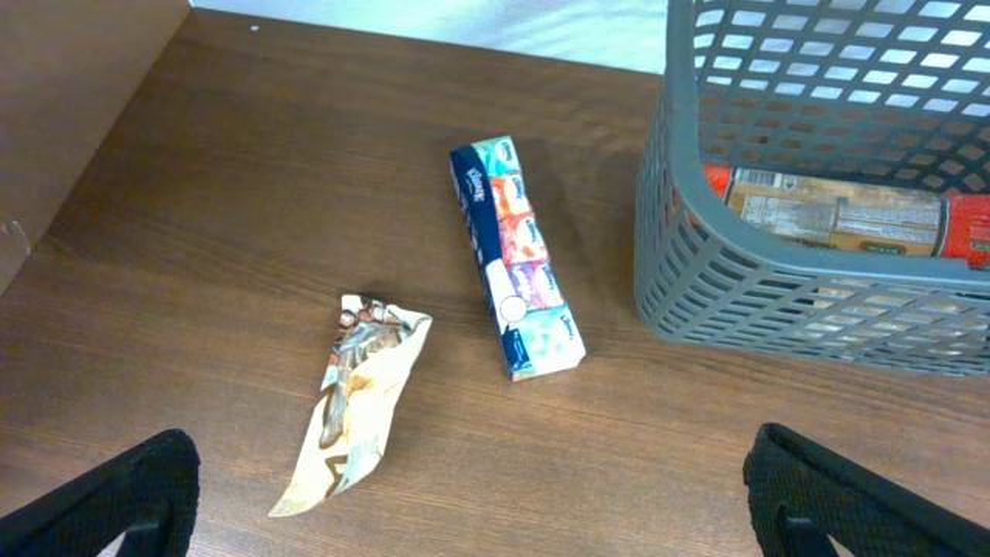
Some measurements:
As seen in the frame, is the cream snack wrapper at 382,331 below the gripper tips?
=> No
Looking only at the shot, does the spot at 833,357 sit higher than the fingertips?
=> Yes
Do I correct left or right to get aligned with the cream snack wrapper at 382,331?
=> Left
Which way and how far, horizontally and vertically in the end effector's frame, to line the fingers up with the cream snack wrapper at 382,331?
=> Left 10.8 centimeters; down 18.2 centimeters
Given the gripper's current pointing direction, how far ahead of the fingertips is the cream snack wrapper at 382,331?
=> 33.5 centimeters
